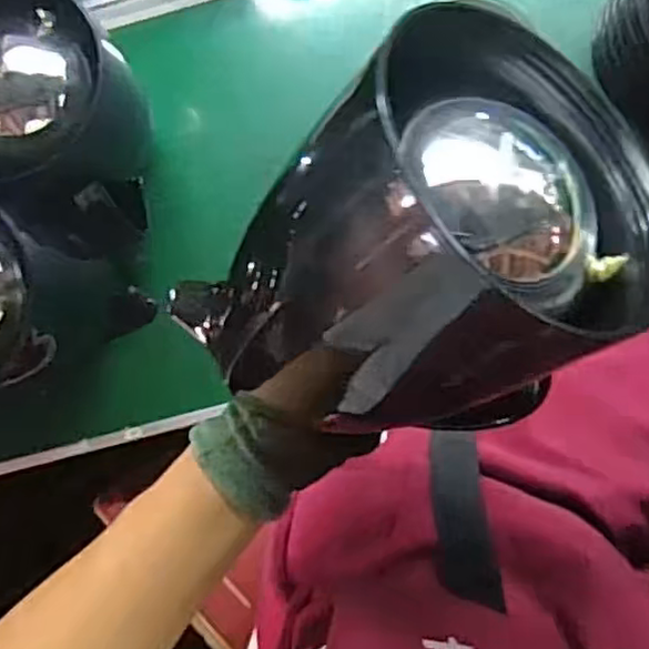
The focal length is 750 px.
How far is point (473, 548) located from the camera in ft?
1.472

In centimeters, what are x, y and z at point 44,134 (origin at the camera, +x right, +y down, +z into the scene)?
(-17.7, -12.4, 47.5)

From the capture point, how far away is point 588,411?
0.530 m

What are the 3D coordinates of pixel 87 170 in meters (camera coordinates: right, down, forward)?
(-0.157, -0.106, 0.499)

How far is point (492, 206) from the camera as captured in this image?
265 millimetres

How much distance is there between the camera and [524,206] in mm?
265

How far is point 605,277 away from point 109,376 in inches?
18.46

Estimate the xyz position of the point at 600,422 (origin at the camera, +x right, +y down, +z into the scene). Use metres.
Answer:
(0.195, 0.065, 0.524)

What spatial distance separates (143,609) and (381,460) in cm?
21.1

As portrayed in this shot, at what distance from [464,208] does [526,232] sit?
0.96 inches

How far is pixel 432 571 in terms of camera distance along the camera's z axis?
444 mm

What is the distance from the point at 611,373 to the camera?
20.66 inches

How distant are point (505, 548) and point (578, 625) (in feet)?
0.186

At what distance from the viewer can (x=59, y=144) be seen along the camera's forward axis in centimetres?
48.1

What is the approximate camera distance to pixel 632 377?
516mm

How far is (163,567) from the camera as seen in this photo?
384 millimetres
